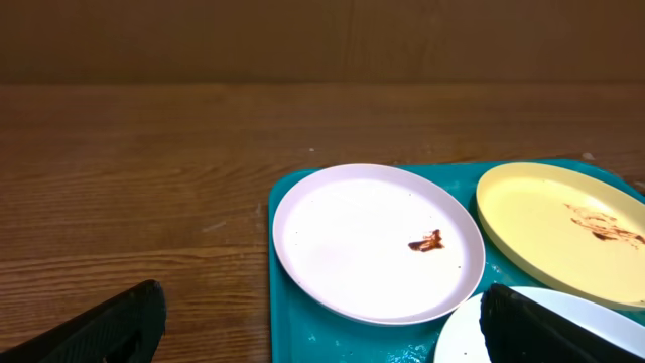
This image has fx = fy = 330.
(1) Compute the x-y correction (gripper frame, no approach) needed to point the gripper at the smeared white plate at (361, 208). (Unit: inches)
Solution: 1.5 in right, 4.0 in down
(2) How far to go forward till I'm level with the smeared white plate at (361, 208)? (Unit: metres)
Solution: Roughly 0.222 m
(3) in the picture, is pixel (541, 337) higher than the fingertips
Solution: No
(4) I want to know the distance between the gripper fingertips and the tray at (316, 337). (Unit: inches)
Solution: Roughly 6.4 in
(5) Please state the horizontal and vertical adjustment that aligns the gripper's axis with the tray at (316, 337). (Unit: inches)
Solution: 0.2 in left, 5.3 in down
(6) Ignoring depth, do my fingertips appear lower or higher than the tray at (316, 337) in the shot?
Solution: Higher
